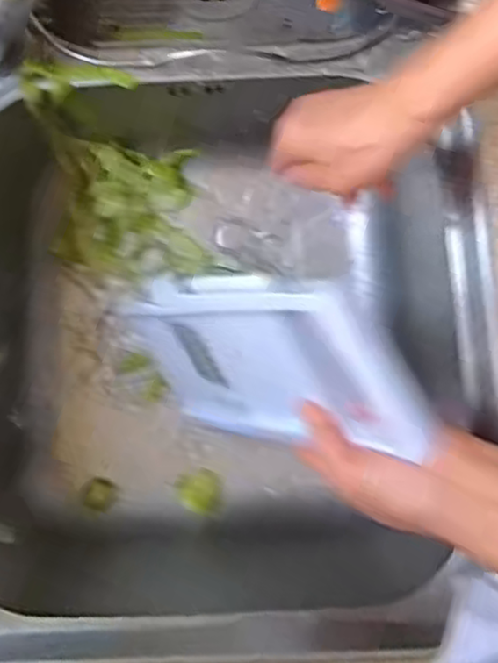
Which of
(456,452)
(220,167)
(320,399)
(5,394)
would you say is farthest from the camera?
(220,167)

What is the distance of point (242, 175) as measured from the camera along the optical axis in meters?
0.68

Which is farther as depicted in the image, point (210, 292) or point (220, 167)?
point (220, 167)

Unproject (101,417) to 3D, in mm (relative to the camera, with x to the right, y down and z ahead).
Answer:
(-138, 73, 680)

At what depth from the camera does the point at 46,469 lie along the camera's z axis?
2.162 feet

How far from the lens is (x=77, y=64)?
1.642 feet

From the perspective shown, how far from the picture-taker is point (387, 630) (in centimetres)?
50.7

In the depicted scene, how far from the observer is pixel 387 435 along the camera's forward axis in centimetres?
43.7

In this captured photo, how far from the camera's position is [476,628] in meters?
0.47

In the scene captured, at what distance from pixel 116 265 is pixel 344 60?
0.31 metres

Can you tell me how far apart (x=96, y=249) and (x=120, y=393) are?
0.454ft

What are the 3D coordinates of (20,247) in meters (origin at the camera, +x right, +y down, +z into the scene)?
(-0.217, -0.082, 0.653)

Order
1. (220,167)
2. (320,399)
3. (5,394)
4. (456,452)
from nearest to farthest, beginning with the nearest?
(456,452) → (320,399) → (5,394) → (220,167)

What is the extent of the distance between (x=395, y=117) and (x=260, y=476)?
40.8cm

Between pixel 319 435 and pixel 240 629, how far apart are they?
135mm

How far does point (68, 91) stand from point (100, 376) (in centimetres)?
28.2

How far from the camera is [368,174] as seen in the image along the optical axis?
411mm

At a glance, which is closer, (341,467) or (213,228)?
(341,467)

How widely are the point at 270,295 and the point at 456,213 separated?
18.4 cm

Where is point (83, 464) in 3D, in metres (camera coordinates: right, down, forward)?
(-0.151, 0.112, 0.674)

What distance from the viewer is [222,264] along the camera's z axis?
2.285 feet

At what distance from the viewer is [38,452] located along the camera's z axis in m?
0.66

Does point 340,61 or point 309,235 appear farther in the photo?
point 309,235
